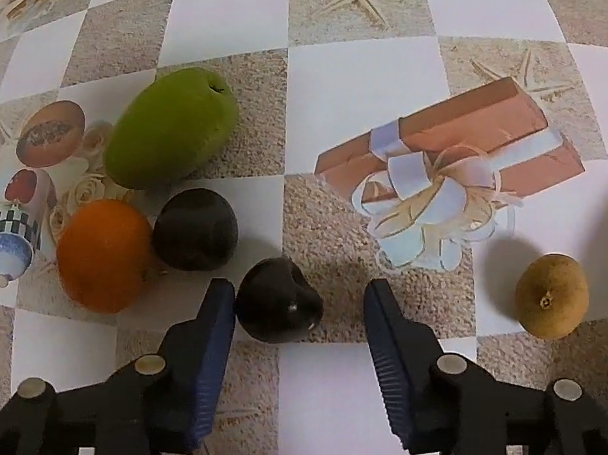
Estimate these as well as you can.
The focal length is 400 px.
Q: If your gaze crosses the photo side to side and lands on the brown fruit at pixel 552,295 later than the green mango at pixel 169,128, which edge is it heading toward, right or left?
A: Right
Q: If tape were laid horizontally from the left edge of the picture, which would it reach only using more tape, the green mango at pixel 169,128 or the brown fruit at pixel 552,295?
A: The brown fruit
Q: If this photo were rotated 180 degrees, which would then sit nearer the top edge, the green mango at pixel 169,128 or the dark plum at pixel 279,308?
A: The dark plum
